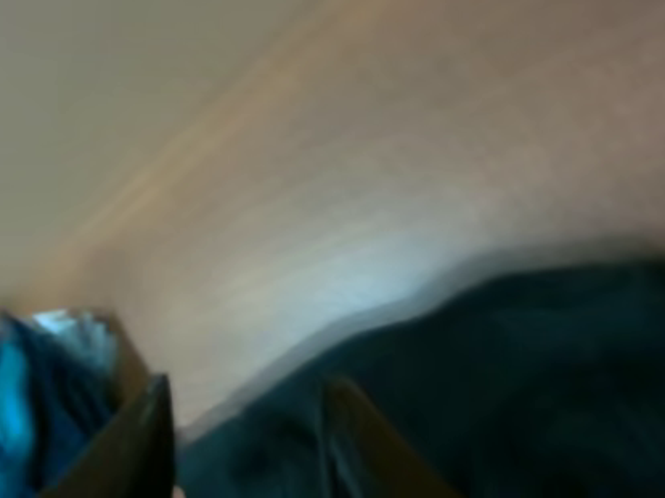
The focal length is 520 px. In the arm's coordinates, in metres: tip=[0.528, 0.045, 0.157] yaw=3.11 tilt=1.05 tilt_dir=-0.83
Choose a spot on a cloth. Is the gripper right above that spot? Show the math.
Cloth: pixel (579, 384)
Spot straight below the gripper: (583, 368)
Gap right in the picture: about -0.003 m
Gap up in the picture: about -0.006 m
Picture right, in the arm's axes = (cos(yaw), sin(yaw)) = (cos(3.11), sin(3.11)) = (-1.000, 0.032)
Picture up, in the arm's axes = (-sin(yaw), cos(yaw)) = (-0.032, -1.000)
Move = gap right * picture right + gap up * picture up = -0.003 * (-1.000, 0.032) + (-0.006) * (-0.032, -1.000) = (0.003, 0.006) m
Goal = tip + move = (0.528, 0.045) + (0.003, 0.006) = (0.531, 0.051) m
Length of the move = sqrt(0.003^2 + 0.006^2) = 0.007 m
Lined up (within 0.02 m)? 0.007 < 0.02, so yes
